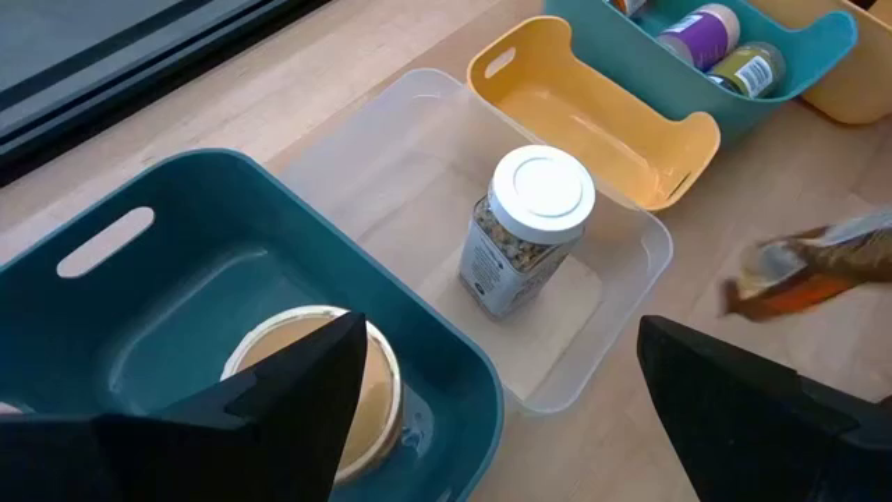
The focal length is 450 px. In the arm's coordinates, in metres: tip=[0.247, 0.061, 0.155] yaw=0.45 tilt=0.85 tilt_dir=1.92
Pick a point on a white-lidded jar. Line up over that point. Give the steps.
White-lidded jar: at (528, 227)
Going straight down, the gripper lands at: (440, 427)
Error right in the image ≈ 0.028 m
Error up in the image ≈ 0.064 m
Image right, in the arm's axes = (cos(yaw), sin(yaw)) = (cos(0.45), sin(0.45)) = (0.900, 0.435)
Image up, in the arm's axes = (-sin(yaw), cos(yaw)) = (-0.435, 0.900)
Move = error right × image right + error up × image up = 0.028 × (0.900, 0.435) + 0.064 × (-0.435, 0.900) = (-0.003, 0.070) m
Goal = tip + move = (0.247, 0.061) + (-0.003, 0.070) = (0.244, 0.131) m
Distance to move = √((-0.003)² + 0.070²) = 0.070 m
Lined up already (within 0.02 m)? 0.070 ≥ 0.02, so no
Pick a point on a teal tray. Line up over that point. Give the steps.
Teal tray: at (124, 300)
Going straight down, the gripper lands at: (440, 427)
Error right in the image ≈ -0.174 m
Error up in the image ≈ 0.061 m
Image right, in the arm's axes = (cos(yaw), sin(yaw)) = (cos(0.45), sin(0.45)) = (0.900, 0.435)
Image up, in the arm's axes = (-sin(yaw), cos(yaw)) = (-0.435, 0.900)
Move = error right × image right + error up × image up = -0.174 × (0.900, 0.435) + 0.061 × (-0.435, 0.900) = (-0.183, -0.021) m
Goal = tip + move = (0.247, 0.061) + (-0.183, -0.021) = (0.064, 0.040) m
Distance to move = √((-0.183)² + (-0.021)²) = 0.184 m
Lined up already (within 0.02 m)? 0.184 ≥ 0.02, so no
